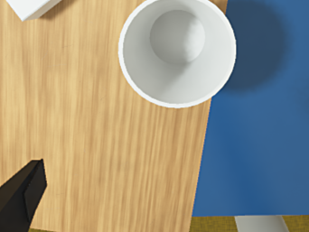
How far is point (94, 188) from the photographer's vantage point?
387 millimetres

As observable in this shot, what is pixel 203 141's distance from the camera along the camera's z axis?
35.7cm

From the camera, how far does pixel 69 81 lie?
1.127 feet

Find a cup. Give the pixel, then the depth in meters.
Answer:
(177, 50), 0.319 meters

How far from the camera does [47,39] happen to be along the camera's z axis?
32.9 centimetres

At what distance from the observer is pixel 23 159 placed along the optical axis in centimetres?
38.0

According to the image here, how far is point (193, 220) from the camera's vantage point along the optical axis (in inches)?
45.95

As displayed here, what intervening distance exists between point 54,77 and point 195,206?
0.212 meters

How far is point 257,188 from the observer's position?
0.372 m

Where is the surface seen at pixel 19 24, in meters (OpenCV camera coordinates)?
(-0.138, -0.094, 0.325)

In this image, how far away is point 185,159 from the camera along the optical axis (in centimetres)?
36.6

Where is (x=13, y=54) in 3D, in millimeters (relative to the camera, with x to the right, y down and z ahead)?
(-148, -64, 337)
